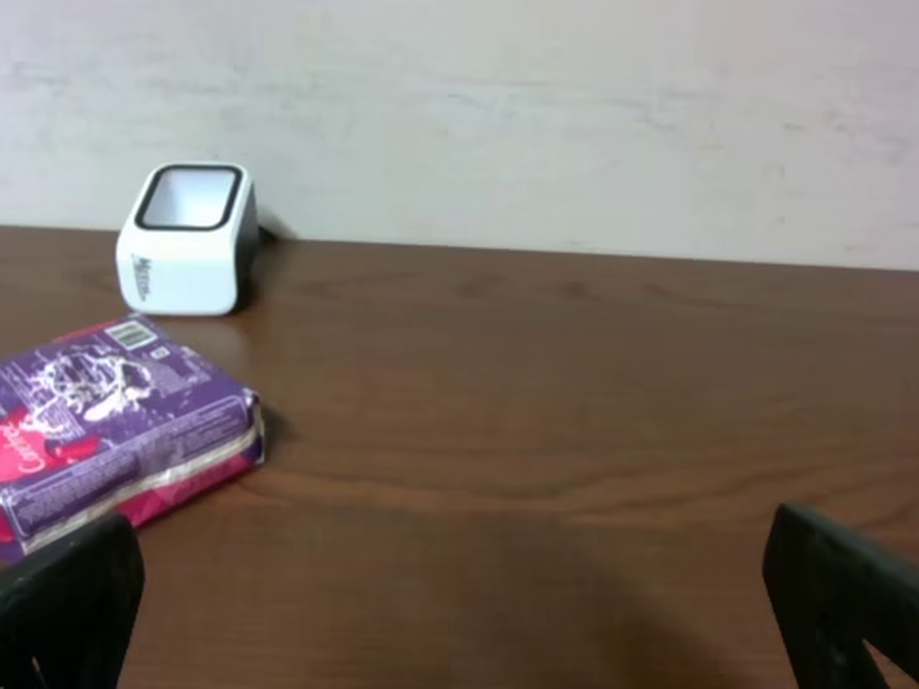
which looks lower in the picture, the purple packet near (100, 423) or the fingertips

the fingertips

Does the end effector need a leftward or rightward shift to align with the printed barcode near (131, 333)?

left

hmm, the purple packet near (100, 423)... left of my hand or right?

left

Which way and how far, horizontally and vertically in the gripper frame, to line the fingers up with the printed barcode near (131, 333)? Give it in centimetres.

left: 17.9 cm; down: 7.1 cm

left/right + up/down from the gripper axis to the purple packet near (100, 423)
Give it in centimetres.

left: 15.7 cm; down: 8.0 cm

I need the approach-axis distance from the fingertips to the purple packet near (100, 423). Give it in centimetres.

about 16.7 cm

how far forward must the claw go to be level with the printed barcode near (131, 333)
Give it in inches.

about 9.8 in

